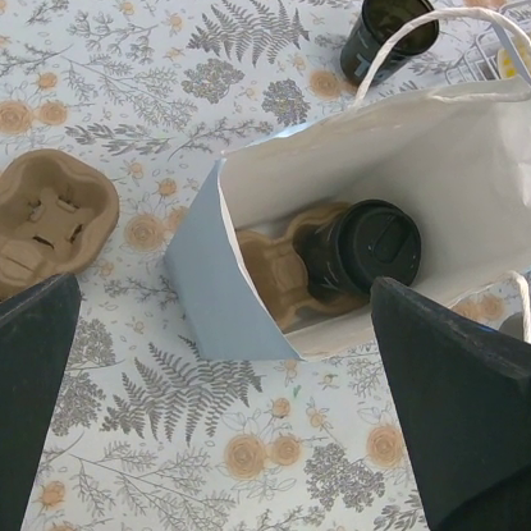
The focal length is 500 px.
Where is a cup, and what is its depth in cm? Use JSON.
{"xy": [370, 243], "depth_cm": 42.3}
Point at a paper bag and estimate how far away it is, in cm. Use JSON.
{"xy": [466, 156], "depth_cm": 36.7}
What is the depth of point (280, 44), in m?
0.614
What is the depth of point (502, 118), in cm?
33.5
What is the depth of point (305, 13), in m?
0.636
